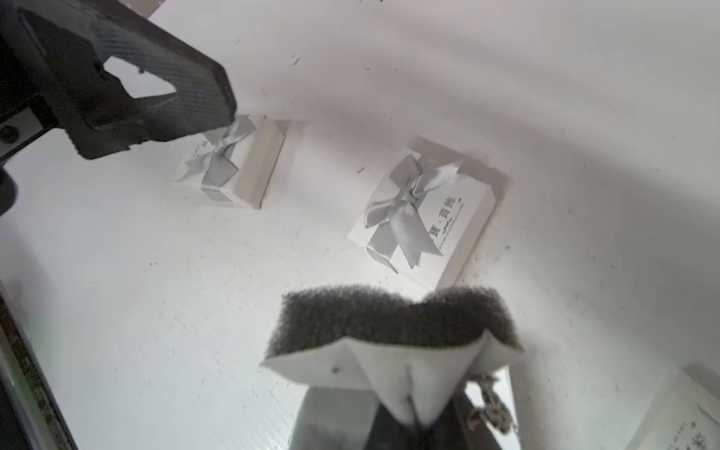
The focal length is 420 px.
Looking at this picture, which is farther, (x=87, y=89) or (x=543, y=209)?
(x=543, y=209)

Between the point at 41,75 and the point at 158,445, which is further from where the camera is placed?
the point at 158,445

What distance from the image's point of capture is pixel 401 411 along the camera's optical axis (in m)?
0.09

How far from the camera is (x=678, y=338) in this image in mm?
228

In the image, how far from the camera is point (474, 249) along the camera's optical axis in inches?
11.61

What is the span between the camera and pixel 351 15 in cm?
43.1

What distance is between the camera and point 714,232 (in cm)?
23.5

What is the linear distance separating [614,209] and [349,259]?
0.20m

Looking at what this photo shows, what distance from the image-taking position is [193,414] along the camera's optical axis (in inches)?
13.55

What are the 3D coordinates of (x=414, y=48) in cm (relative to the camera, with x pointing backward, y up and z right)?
(-38.2, 15.9, 5.3)

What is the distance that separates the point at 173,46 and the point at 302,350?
3.08 inches

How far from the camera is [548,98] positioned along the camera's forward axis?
1.011 ft

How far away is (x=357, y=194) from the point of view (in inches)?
13.82

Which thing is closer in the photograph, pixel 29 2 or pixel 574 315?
pixel 29 2

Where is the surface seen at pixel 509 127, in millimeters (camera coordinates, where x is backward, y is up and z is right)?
(-314, 72, 119)

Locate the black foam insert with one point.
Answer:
(391,321)

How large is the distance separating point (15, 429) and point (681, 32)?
1.995ft

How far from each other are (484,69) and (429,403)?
0.32 meters
